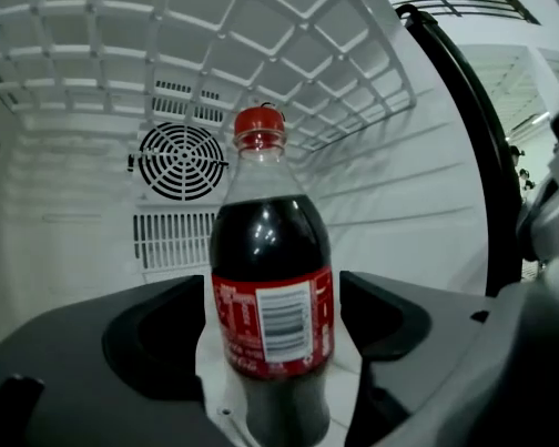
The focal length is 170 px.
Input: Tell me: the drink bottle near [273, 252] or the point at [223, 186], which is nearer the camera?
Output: The drink bottle near [273, 252], I think.
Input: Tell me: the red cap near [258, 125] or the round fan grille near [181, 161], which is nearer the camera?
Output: The red cap, I think.
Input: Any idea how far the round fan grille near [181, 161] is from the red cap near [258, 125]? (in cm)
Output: I get 9.7 cm.
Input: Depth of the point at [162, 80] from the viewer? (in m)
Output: Maybe 0.117 m.
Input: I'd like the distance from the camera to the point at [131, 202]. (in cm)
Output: That's 11.2 cm.
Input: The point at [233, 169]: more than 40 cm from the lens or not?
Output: No
